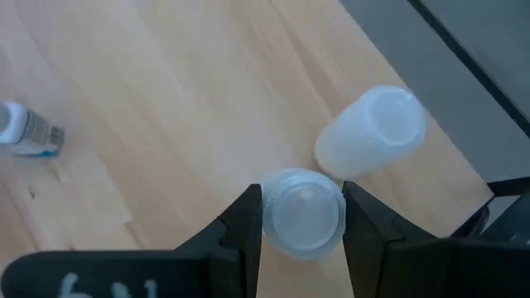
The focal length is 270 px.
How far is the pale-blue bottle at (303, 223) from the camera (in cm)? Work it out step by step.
Actual span: about 3.2 cm
Opposite edges: (303, 169), (303, 259)
Span in the image = 259 - 169 = 90 px
Distance = focal length * actual span / span in the image = 270 * 3.2 / 90 = 9.6 cm
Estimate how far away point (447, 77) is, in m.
1.36
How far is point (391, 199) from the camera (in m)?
0.16
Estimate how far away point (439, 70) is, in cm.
136.3
